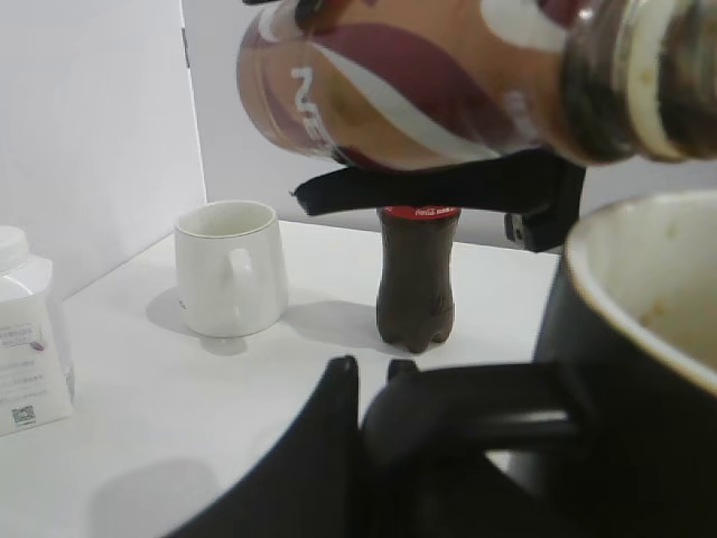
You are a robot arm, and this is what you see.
**Question:** Taking the point at (192, 315) as the reference, how far behind it is the point at (217, 76) in depth?
**Answer:** About 0.202 m.

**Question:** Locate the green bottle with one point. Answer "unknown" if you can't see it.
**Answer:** unknown

**Question:** How far is the point at (436, 461) located from the dark cola bottle at (417, 276)? Answer "unknown" if you can't see it.
**Answer:** About 0.339 m.

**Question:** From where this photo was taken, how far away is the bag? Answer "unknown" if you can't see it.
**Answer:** unknown

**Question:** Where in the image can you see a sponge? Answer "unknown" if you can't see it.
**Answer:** unknown

**Question:** the depth at the white jar? Answer "unknown" if you can't see it.
**Answer:** About 0.331 m.

